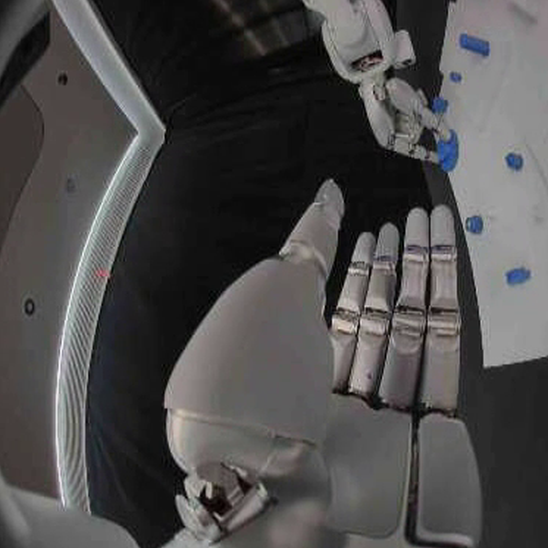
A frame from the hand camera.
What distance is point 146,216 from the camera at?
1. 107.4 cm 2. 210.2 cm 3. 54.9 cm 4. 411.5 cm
1
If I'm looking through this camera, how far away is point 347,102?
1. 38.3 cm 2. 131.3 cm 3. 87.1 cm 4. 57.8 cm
3
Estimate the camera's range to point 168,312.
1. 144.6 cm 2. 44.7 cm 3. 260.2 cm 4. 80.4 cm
4
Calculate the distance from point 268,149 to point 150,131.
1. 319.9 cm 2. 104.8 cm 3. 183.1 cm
2
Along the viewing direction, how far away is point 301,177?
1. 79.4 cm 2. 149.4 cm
1
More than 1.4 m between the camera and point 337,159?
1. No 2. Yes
1
